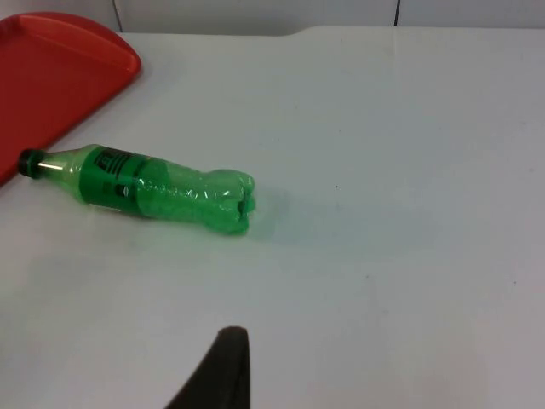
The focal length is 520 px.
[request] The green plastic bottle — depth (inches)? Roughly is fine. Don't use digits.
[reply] Eighteen inches.
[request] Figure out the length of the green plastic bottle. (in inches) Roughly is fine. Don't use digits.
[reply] Nine inches.
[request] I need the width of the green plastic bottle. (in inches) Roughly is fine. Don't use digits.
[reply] Two inches.
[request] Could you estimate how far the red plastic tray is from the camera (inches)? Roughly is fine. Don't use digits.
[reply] Twenty-seven inches.
